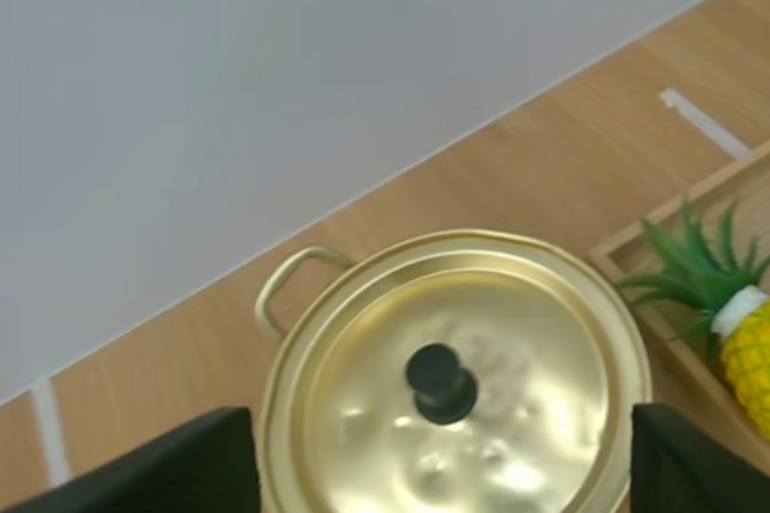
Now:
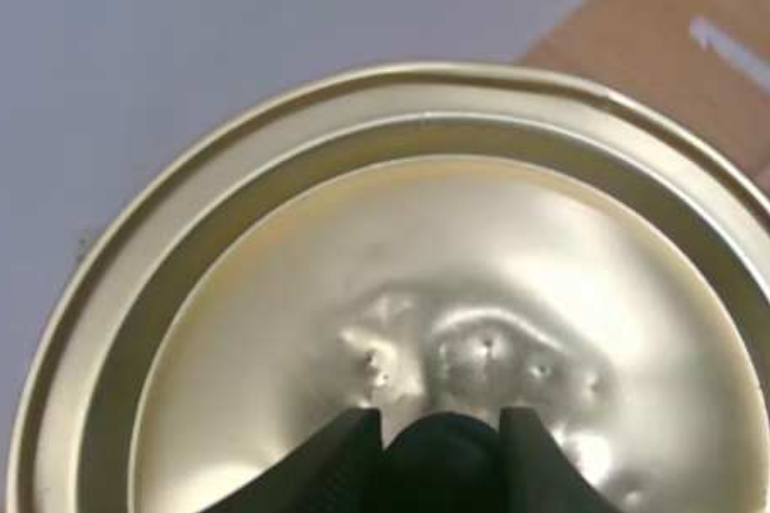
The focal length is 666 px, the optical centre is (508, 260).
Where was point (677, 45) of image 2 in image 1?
[648, 105]
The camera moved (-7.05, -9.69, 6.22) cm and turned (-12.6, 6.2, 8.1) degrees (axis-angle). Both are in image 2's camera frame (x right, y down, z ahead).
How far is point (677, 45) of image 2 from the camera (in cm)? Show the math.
In image 1: (648, 105)
Lens distortion: small
Corrected for the turn = (648, 105) rotated by (12.6, -6.2, -8.1) degrees = (547, -71)
Parallax in x = 547 − 677 = -130 px
Pixels from centre = 547 − 508 = 39 px
Depth = (focal length × move right − pixels from centre × move ahead) / parallax = (666 × (-7.05) − 39 × 6.22) / (-130) = (-4695.3 − 242.58) / (-130) = -4937.88 / (-130) = 38.0 cm
